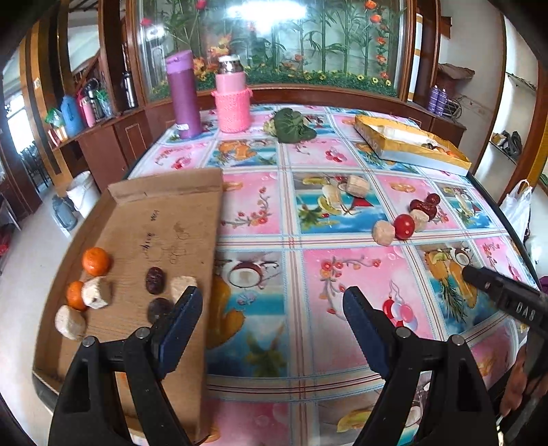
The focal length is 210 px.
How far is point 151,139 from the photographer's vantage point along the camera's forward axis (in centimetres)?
122.1

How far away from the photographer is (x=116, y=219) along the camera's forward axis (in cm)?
25.5

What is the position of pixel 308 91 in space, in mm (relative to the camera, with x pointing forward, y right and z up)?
(1063, 212, 844)

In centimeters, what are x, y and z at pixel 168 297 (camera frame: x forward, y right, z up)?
(17.6, -10.0, -6.3)

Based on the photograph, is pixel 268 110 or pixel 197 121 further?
pixel 268 110

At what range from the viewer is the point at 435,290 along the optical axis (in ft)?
0.576

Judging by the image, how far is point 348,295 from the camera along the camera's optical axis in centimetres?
10.5

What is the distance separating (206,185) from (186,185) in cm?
3.0

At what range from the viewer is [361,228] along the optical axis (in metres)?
0.242

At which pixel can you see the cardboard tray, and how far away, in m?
[192,213], 0.257 m

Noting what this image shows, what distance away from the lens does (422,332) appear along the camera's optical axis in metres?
0.147

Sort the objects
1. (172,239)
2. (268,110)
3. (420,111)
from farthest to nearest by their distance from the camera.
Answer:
(420,111)
(268,110)
(172,239)

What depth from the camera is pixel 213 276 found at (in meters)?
0.198

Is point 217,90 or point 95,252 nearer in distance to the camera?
point 95,252

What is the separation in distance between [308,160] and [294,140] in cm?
7.9

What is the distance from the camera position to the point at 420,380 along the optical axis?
114 millimetres

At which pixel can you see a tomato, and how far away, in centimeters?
[404,226], 21.1 centimeters

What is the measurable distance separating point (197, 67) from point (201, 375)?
4.711 feet

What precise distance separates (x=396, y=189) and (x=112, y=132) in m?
1.541
